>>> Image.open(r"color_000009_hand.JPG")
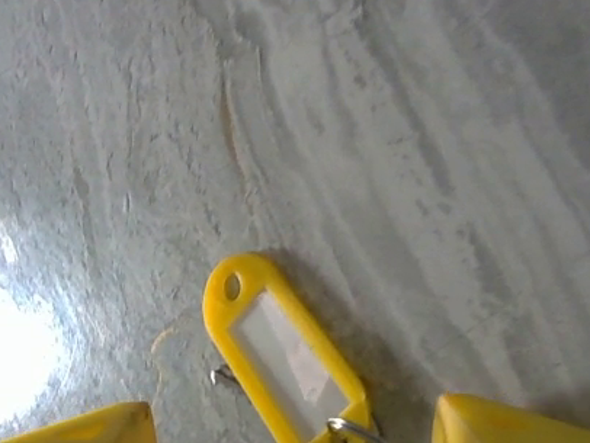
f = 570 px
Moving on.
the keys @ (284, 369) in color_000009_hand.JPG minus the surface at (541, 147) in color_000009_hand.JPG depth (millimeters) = 26
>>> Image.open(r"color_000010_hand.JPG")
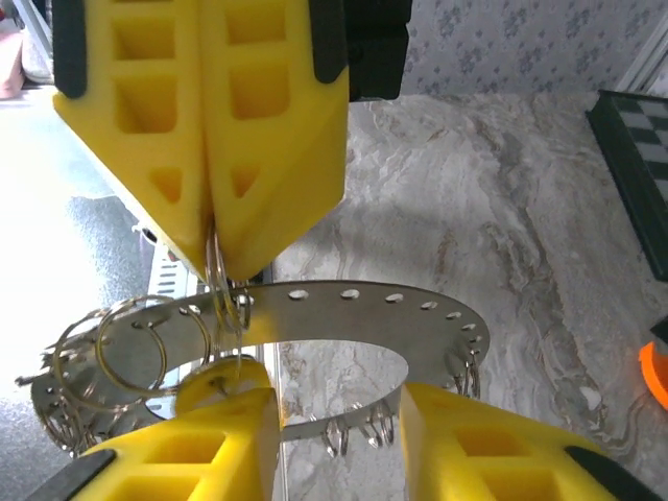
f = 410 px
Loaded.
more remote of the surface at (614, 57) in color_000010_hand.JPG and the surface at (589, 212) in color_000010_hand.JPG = surface at (614, 57) in color_000010_hand.JPG
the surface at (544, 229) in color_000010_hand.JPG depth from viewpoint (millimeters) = 515
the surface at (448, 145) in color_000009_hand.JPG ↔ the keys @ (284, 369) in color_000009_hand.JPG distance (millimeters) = 55
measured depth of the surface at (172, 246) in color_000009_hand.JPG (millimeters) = 138
